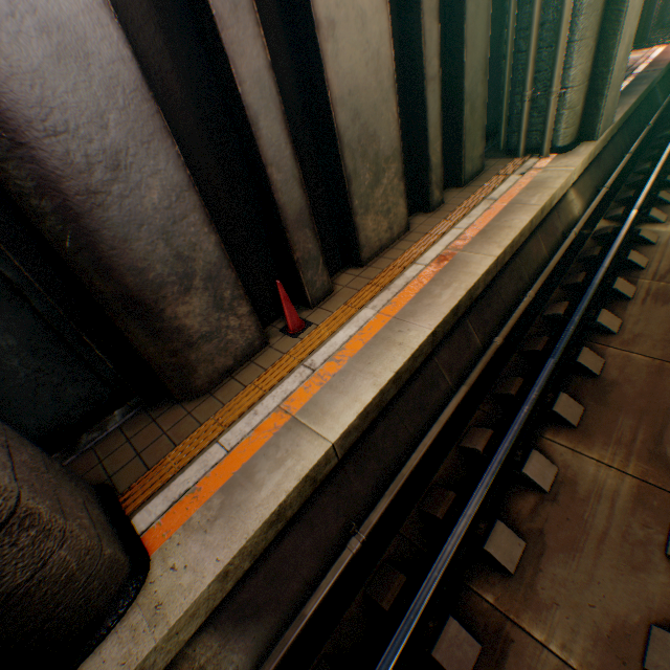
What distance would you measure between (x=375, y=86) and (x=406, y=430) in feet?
16.3

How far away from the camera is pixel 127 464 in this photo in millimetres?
3834

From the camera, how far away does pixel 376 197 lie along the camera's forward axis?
573 centimetres

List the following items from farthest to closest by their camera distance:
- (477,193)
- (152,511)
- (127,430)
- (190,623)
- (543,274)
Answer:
(477,193) → (543,274) → (127,430) → (152,511) → (190,623)

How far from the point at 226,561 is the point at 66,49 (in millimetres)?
4260

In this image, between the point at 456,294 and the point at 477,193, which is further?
the point at 477,193

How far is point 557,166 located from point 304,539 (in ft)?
29.4

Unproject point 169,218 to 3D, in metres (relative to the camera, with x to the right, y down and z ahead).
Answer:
(-1.71, -1.20, 3.45)

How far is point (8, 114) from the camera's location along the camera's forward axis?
97.0 inches

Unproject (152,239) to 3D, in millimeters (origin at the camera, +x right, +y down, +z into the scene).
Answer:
(-1852, -971, 3396)

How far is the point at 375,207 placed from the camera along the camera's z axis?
5.80m

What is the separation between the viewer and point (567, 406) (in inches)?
172

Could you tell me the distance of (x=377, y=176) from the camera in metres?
5.59

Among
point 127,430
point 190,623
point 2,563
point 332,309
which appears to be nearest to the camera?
point 2,563

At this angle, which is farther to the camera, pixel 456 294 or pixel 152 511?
pixel 456 294

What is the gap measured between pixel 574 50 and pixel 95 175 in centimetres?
930

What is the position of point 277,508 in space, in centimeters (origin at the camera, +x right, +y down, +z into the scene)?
(-53, 160, 310)

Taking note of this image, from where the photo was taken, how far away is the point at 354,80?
15.3ft

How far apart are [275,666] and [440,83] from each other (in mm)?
8469

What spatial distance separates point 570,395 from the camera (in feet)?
15.1

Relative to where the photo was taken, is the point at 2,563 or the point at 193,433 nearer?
the point at 2,563

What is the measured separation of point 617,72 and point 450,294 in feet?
25.4

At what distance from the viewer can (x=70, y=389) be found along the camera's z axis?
13.2 ft
